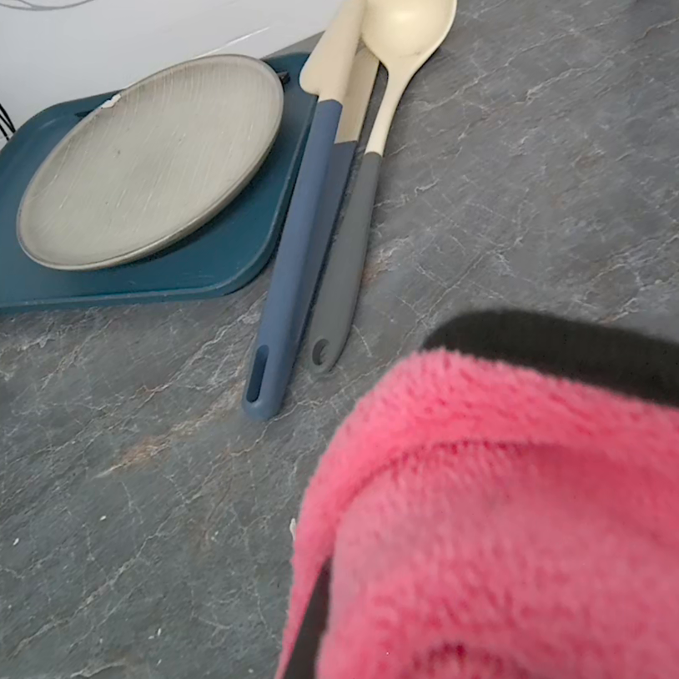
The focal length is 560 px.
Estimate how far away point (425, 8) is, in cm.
39.5
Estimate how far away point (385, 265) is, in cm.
30.1
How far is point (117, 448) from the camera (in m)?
0.281
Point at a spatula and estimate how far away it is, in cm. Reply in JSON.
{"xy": [304, 220], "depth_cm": 30.0}
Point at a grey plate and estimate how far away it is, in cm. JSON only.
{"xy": [153, 162], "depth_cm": 41.0}
